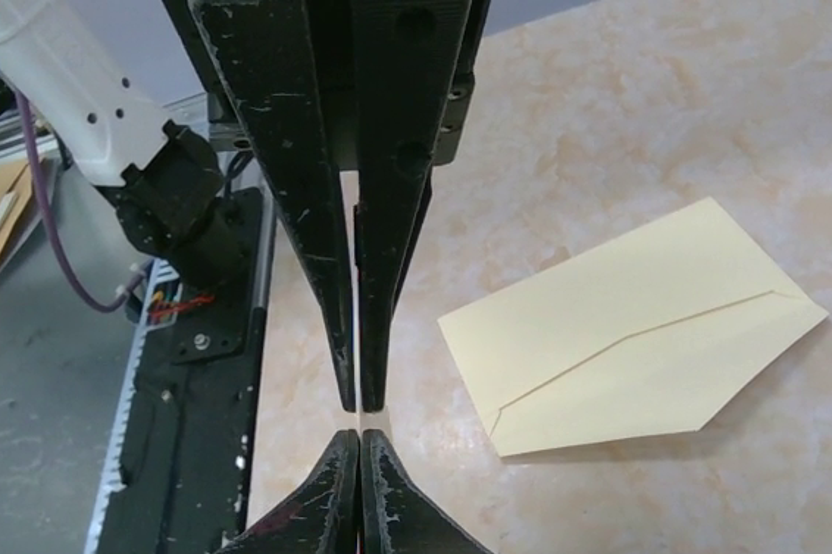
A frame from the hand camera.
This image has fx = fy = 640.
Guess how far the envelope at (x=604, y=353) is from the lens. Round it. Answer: 0.42 m
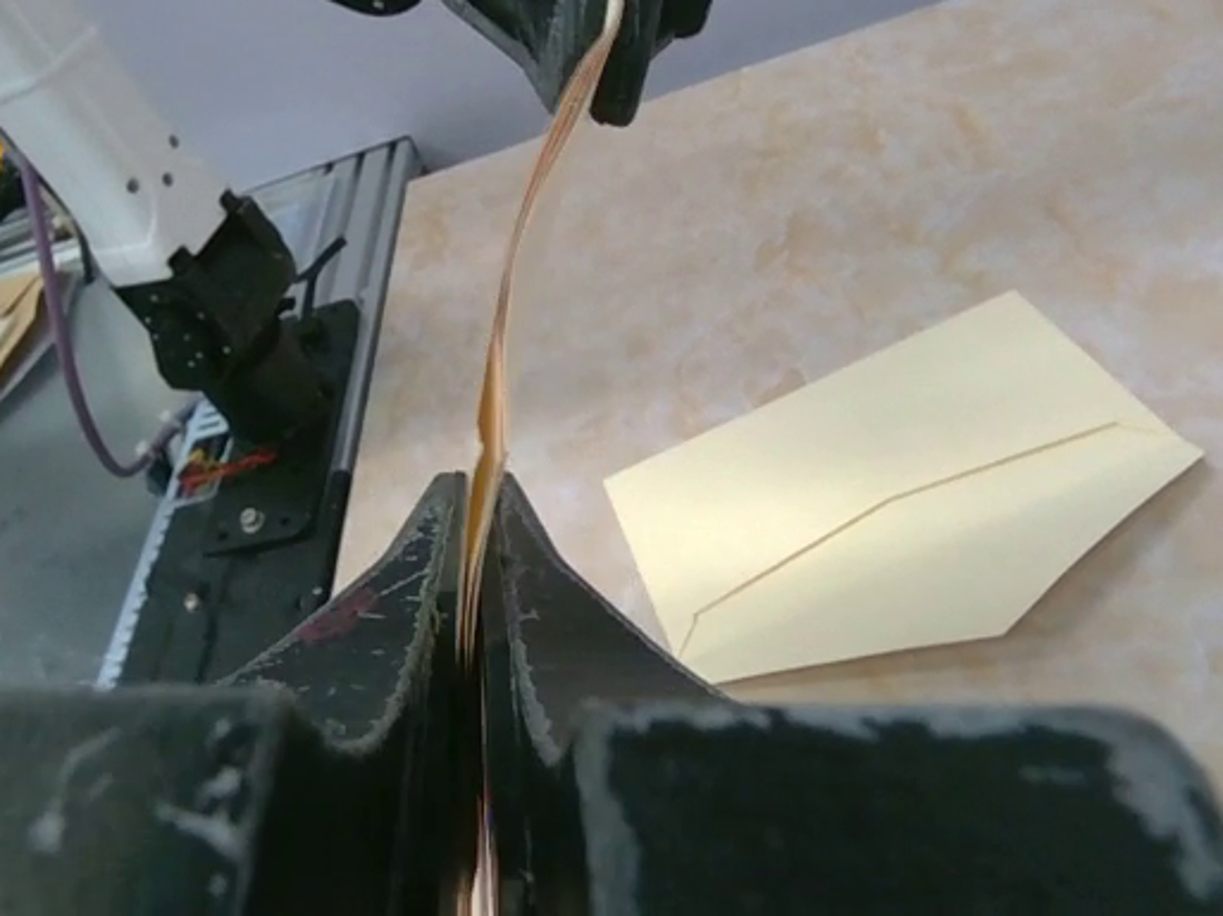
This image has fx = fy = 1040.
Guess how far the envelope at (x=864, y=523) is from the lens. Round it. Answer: 0.44 m
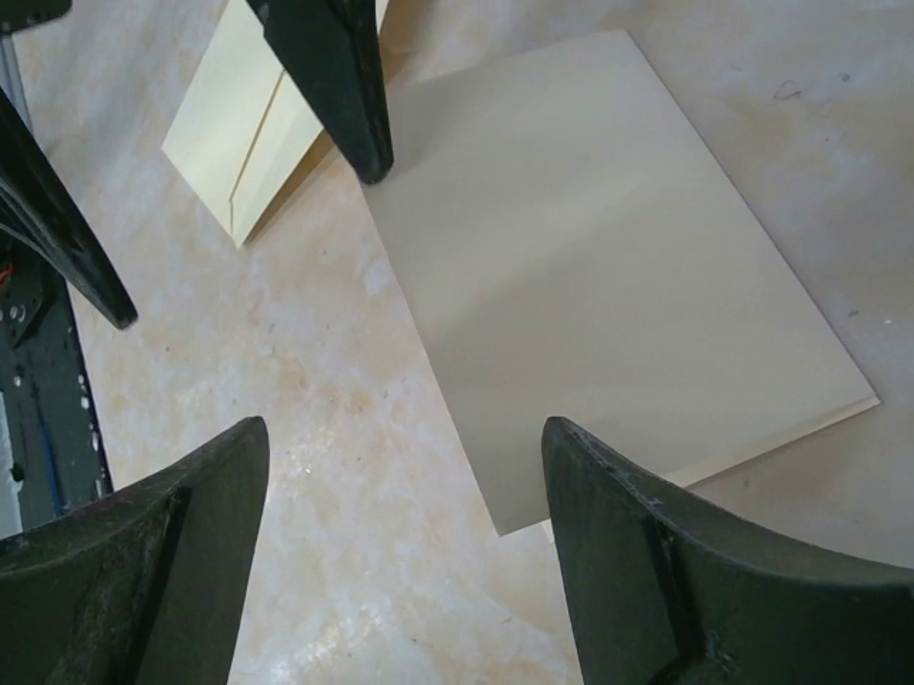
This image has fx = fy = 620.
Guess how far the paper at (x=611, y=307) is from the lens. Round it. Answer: 0.17 m
